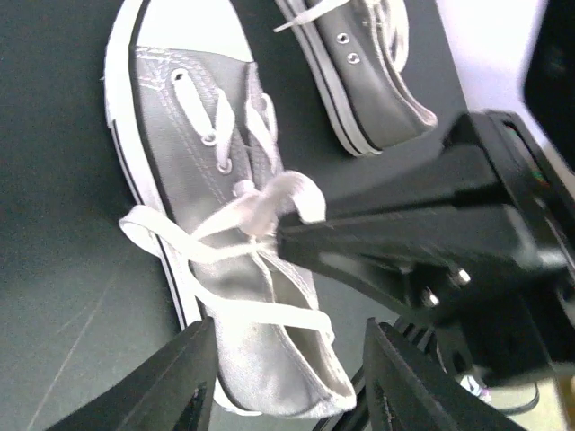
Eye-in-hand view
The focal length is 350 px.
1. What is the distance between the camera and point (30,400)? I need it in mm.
148
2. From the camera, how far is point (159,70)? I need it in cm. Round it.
17
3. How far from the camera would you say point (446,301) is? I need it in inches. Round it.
5
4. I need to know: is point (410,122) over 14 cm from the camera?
yep
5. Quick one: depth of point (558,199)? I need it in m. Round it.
0.12
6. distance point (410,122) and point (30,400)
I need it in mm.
294
